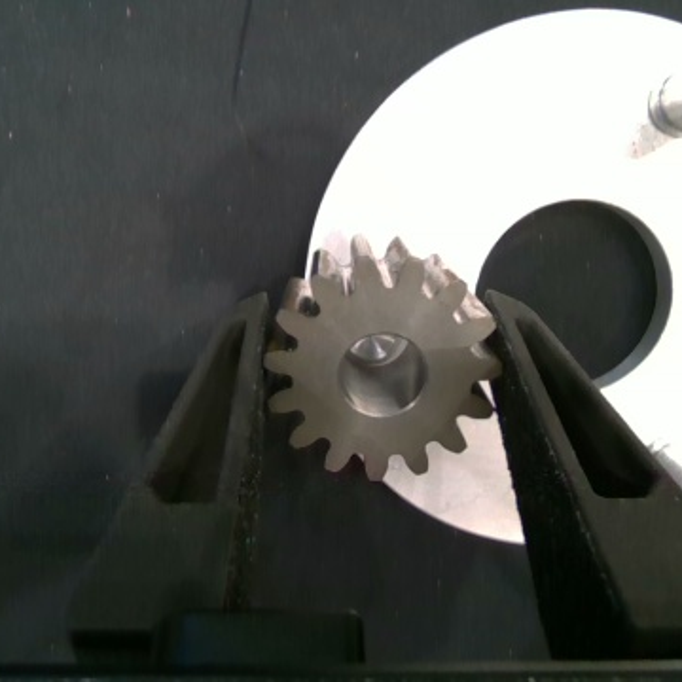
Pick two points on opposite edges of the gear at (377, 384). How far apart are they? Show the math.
Actual size ~ 3.7 cm
Opposite edges: (361, 455), (409, 254)
Apparent size = sqrt((409 - 361)**2 + (455 - 254)**2) = 207 px
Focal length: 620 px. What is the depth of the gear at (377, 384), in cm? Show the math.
Distance = focal length * actual size / apparent size = 620 * 3.7 / 207 = 11.1 cm
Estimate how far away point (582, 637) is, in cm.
7.3
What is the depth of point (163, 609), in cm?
6.4
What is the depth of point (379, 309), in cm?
10.4
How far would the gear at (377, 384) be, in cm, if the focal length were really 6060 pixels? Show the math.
Distance = focal length * actual size / apparent size = 6060 * 3.7 / 207 = 108.3 cm
